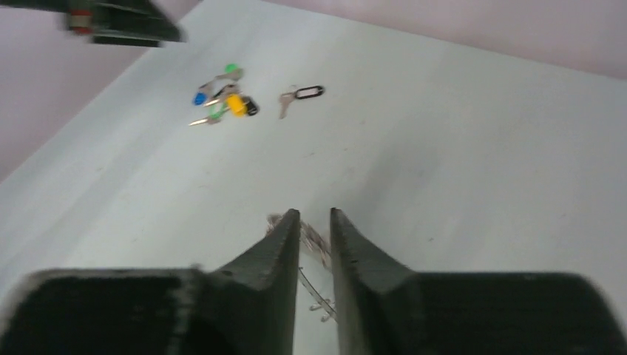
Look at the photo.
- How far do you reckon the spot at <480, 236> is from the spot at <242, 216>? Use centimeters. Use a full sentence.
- Measured in 3D, the distance from the spot at <480, 236> to the spot at <242, 216> is 28.6 cm.
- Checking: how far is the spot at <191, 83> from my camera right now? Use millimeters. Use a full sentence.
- From the viewpoint of this photo, the spot at <191, 83> is 587 mm away.
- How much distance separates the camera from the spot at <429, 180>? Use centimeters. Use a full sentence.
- The distance between the lens and the spot at <429, 180> is 38.9 cm.
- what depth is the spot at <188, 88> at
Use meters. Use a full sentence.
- The z-distance from the camera to the spot at <188, 88> is 0.580 m.
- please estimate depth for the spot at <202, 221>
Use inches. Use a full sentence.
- Relative to the camera, the spot at <202, 221> sits at a depth of 17.0 in.
